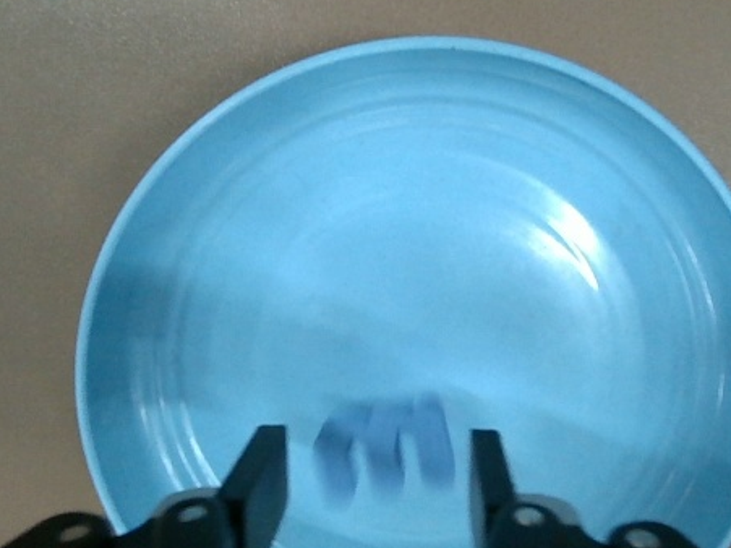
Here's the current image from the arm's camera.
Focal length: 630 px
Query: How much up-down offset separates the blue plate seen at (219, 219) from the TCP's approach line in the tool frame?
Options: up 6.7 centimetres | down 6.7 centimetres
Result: up 6.7 centimetres
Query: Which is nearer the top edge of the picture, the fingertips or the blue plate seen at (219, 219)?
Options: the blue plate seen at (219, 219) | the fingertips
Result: the blue plate seen at (219, 219)
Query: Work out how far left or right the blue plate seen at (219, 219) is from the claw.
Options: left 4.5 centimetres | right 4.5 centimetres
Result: left 4.5 centimetres
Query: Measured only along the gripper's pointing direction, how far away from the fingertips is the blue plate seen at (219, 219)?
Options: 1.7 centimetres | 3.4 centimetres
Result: 1.7 centimetres
